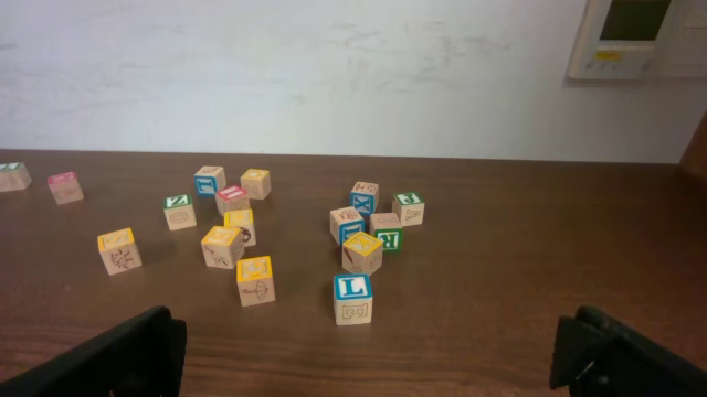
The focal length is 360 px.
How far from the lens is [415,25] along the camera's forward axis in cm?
53.3

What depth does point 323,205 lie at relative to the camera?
488 mm

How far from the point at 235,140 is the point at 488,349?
515 millimetres

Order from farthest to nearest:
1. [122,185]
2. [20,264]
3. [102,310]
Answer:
[122,185]
[20,264]
[102,310]

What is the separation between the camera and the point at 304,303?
330mm

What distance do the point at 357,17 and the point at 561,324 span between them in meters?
0.532

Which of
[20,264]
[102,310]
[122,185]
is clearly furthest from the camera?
[122,185]

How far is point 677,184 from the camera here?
564 mm

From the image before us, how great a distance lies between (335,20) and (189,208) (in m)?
0.341

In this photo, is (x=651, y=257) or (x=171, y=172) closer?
(x=651, y=257)

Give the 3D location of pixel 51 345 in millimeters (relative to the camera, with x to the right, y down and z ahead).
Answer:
(-242, 120, 287)

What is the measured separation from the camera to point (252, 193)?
49.7cm

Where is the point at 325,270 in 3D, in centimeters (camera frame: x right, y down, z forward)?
(-2.6, 7.6, 37.1)

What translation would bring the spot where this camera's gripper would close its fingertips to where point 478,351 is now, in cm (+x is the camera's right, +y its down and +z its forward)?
(10.4, 9.0, 19.4)

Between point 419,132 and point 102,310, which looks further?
point 419,132

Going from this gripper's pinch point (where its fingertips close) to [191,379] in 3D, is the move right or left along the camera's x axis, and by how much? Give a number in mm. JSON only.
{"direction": "left", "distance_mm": 117}

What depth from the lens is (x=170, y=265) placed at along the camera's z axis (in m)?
0.375

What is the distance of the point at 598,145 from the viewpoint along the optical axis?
2.039ft

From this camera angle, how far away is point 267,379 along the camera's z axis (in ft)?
0.867

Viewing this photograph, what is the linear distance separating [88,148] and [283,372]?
23.87 inches

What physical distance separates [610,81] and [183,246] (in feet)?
2.200

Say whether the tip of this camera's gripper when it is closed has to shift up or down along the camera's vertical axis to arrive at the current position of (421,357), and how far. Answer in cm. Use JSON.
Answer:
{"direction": "down", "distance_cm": 9.2}

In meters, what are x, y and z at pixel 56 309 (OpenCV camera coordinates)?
(-0.264, 0.101, 0.320)

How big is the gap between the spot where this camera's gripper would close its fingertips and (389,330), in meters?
0.228

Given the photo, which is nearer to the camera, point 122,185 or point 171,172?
point 122,185

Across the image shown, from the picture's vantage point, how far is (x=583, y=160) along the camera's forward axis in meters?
0.636

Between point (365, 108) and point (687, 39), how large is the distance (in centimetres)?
48.8
